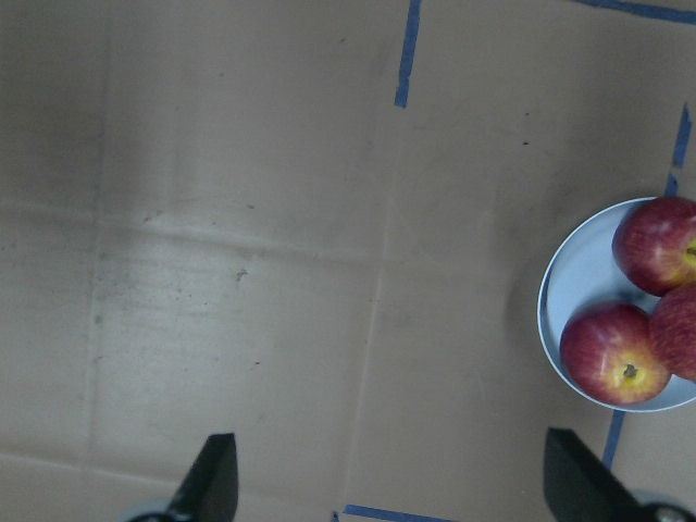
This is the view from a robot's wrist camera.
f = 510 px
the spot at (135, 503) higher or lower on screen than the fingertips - lower
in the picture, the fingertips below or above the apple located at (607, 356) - below
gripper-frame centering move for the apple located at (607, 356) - 17.8 centimeters right / 3.4 centimeters down
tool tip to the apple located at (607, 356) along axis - 21.5 centimeters
